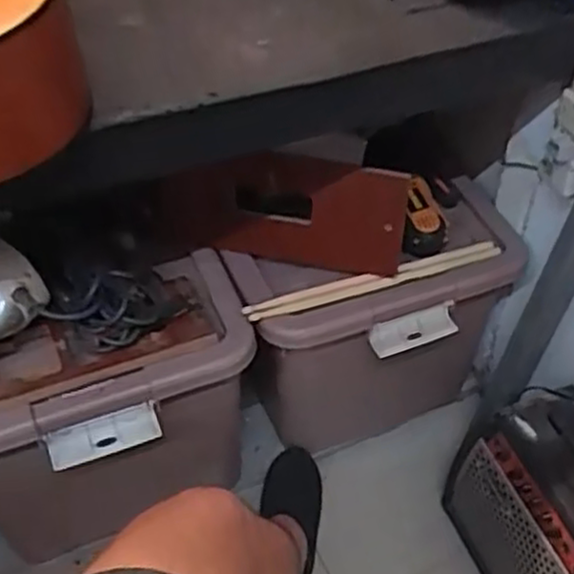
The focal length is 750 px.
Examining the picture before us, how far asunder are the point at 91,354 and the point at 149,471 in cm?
21.7

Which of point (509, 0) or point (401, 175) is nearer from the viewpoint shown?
point (509, 0)

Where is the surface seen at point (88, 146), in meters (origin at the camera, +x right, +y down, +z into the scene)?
(-0.178, -0.126, 0.727)

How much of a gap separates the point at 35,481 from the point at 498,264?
2.365ft

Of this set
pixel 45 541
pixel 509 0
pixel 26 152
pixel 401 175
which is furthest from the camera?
pixel 45 541

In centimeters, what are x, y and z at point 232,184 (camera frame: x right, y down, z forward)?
(-7.2, -14.1, 108.2)

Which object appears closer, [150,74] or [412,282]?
[150,74]

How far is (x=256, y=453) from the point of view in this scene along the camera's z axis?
1349 mm

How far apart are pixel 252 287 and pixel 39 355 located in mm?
284

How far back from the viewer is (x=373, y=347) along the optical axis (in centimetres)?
107.1

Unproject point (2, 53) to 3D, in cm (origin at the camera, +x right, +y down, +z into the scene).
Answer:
(-18.6, -15.3, 54.2)

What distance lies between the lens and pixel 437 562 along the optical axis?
46.29 inches

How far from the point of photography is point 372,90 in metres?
0.808

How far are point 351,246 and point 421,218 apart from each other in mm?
114

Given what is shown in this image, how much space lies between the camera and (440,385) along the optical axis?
52.03 inches

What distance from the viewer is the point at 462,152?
1217 millimetres

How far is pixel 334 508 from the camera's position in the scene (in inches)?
48.85

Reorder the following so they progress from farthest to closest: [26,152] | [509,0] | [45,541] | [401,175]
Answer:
[45,541]
[401,175]
[509,0]
[26,152]

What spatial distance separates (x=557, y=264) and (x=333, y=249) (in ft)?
1.047

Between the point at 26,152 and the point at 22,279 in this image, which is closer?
the point at 26,152

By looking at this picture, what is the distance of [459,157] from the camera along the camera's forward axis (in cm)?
122.7

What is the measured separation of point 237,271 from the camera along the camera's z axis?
1095 mm

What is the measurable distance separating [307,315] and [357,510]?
409mm
